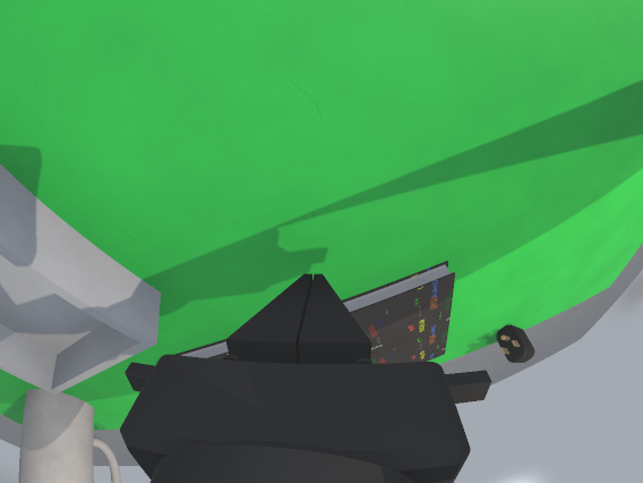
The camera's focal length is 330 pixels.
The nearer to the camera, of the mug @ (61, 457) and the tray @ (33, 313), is the tray.
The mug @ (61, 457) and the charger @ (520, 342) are 16.4 inches apart.
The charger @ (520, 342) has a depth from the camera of 10.7 inches.
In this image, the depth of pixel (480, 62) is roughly 3.9 inches.
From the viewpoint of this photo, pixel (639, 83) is 4.5 inches away.
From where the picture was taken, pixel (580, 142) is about 5.4 inches away.
